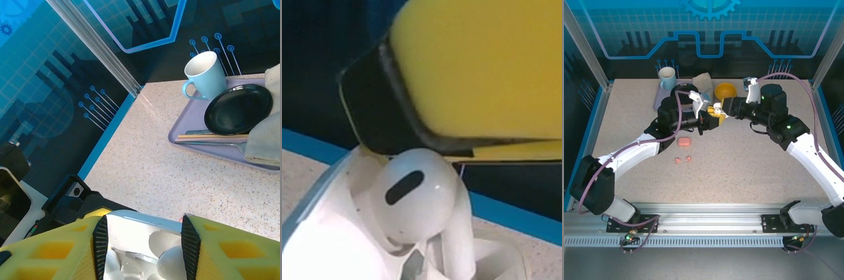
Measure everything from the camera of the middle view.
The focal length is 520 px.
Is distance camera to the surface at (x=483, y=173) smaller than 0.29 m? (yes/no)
no
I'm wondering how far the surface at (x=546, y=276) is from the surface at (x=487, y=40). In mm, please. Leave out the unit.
569
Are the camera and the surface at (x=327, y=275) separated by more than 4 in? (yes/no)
no
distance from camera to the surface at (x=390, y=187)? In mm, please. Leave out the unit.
83
